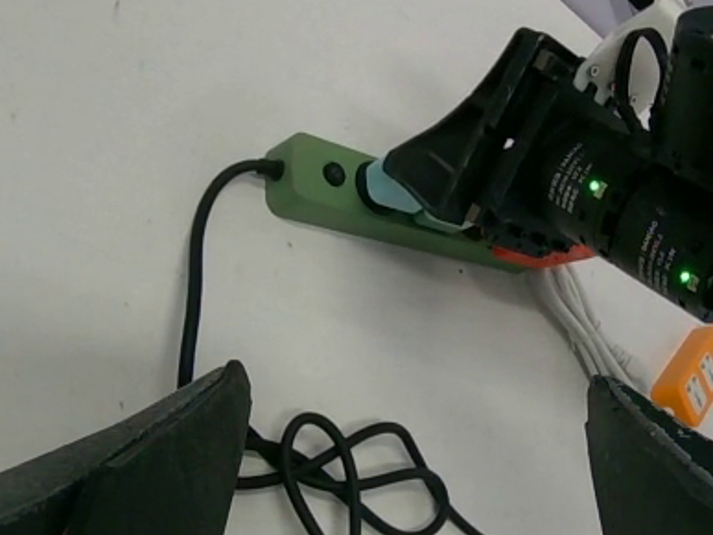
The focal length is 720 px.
Measure how much further back point (509, 508) is relative to point (236, 523). (Unit: centimetres)

Around 13.2 cm.

For this image, determine the depth of point (28, 517). (Unit: centimetres)

Around 7.6 cm.

Which is farther out, point (555, 362) or point (356, 161)?

Point (555, 362).

What distance separates point (426, 109) from the camera (centimetres)?

Around 58.0 cm.

From where this photo was taken, how far away is point (34, 347) (centimetres)?

Around 34.4 cm.

Please determine how far apart point (555, 362) and point (34, 347) are. (Unit: centimetres)

Around 40.3 cm.

